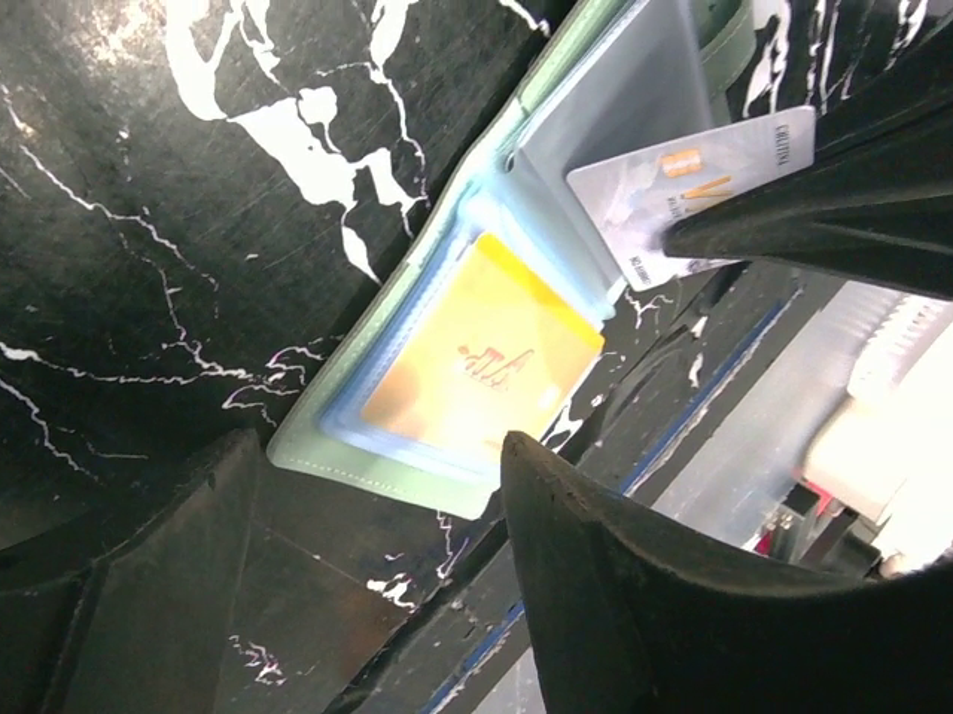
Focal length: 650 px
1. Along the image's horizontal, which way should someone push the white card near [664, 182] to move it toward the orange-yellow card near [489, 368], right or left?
Left.
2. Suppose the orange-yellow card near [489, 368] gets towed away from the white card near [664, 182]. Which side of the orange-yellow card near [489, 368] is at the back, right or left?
Right.
